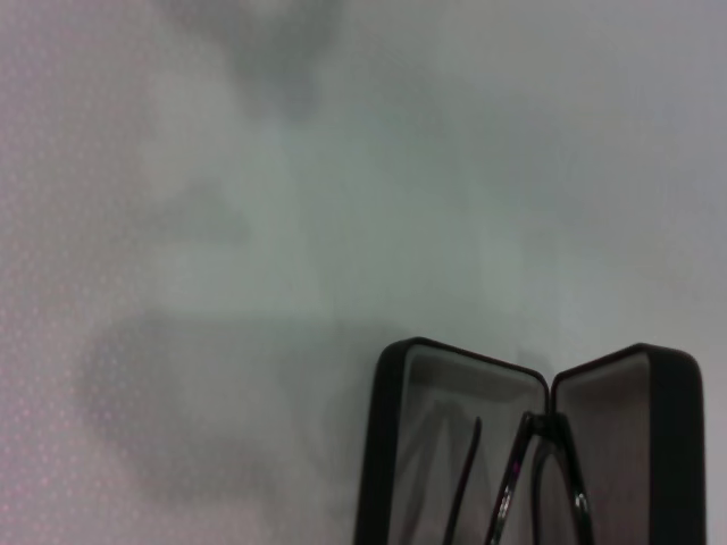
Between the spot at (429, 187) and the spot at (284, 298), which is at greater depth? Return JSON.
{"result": "spot at (429, 187)"}

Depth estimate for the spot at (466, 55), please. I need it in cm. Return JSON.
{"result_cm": 24.9}

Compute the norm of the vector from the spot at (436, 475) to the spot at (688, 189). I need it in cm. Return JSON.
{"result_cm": 20.8}

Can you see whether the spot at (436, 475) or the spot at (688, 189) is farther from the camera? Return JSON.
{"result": "spot at (688, 189)"}

